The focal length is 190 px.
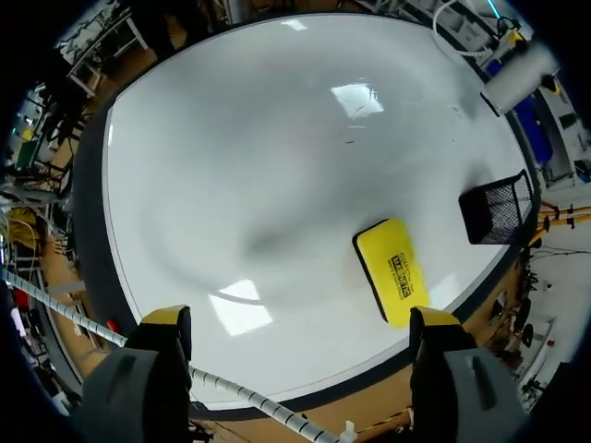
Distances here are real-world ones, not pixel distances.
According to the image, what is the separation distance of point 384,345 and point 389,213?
157 mm

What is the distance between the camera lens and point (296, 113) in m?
0.197

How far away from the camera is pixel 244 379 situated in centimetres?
17.7

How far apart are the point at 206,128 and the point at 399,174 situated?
0.233 m

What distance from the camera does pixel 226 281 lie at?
0.183 meters

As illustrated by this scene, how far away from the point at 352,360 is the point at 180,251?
0.232m

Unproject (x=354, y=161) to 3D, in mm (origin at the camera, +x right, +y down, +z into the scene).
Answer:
(58, -70, 195)

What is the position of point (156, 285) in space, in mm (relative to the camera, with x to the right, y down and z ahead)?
(-172, 72, 179)

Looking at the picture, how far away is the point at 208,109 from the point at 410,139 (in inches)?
10.18

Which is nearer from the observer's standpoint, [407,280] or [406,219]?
[407,280]

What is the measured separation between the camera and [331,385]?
0.181m

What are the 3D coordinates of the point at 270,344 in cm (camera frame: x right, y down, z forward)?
(-3.3, 12.9, 18.1)

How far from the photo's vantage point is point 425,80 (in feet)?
0.693

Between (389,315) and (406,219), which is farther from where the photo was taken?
(406,219)

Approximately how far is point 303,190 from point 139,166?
0.223 metres

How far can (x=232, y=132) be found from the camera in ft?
0.633

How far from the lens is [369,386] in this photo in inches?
7.22

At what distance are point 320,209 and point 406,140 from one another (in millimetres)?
144

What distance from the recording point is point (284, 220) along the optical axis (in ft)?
0.621

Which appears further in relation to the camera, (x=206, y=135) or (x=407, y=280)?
(x=206, y=135)

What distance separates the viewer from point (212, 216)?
187mm
